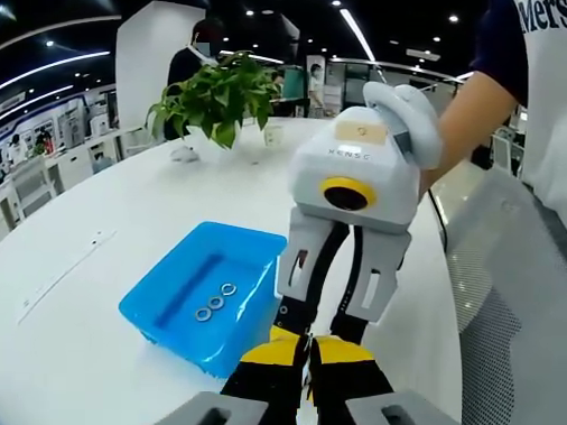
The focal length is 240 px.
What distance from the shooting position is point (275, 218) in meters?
0.417

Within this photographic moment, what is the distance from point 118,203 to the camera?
0.495m

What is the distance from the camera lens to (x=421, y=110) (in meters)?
0.105

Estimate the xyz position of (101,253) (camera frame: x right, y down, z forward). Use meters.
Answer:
(-0.326, 0.064, 0.322)

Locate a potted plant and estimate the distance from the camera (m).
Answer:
[217, 94], 0.528 m

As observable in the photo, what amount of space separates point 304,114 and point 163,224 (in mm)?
1742

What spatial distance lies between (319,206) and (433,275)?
243mm

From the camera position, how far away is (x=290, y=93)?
1702mm

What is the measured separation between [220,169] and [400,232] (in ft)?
1.953

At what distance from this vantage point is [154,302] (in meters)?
0.217

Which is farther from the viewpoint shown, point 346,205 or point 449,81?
point 449,81

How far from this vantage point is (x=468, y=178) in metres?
3.015

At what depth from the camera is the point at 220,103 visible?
1.849ft

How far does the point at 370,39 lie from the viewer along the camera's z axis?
4.087 m

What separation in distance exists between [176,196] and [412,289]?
1.646 feet

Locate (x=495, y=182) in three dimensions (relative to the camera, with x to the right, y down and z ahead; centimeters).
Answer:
(33.8, -5.9, 26.4)

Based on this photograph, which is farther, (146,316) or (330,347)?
(146,316)
